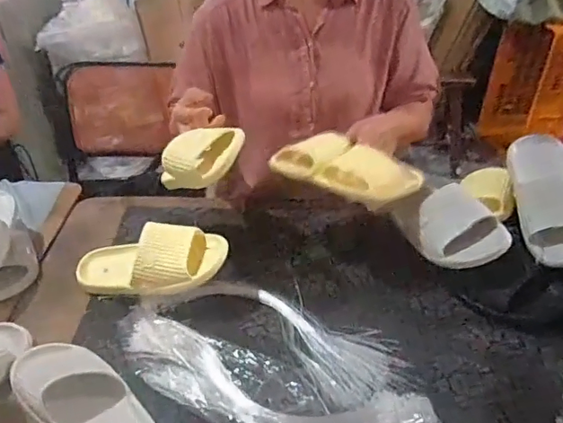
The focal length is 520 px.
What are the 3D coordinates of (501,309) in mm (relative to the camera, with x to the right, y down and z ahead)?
(333, 151, 826)

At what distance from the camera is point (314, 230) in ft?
3.302

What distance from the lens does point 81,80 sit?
7.805 feet

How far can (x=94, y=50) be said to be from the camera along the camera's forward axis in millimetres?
2367

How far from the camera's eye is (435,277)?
33.90 inches

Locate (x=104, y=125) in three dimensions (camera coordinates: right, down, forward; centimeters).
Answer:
(-85.0, -41.3, 246.6)

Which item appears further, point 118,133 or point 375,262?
point 118,133

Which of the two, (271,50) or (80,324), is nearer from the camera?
(80,324)

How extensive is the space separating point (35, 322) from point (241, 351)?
318 millimetres

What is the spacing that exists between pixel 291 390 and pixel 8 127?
1.022 meters

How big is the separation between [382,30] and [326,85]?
0.140 meters

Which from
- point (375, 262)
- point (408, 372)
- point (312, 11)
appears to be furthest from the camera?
point (312, 11)

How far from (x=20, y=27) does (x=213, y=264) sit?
76.69 inches

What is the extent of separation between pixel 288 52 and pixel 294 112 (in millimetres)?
109

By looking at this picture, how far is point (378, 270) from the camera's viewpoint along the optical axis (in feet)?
2.873

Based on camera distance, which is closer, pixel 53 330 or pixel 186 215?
pixel 53 330

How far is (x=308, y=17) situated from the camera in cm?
99.7

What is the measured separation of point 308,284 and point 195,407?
0.310m

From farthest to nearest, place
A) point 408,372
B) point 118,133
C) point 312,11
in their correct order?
point 118,133 → point 312,11 → point 408,372

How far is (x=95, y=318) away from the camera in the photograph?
76.3cm

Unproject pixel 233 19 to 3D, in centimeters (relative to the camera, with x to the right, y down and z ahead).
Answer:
(-9.3, -35.9, 101.2)

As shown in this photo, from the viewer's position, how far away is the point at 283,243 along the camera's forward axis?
0.988 m

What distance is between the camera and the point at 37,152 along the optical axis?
2123 mm
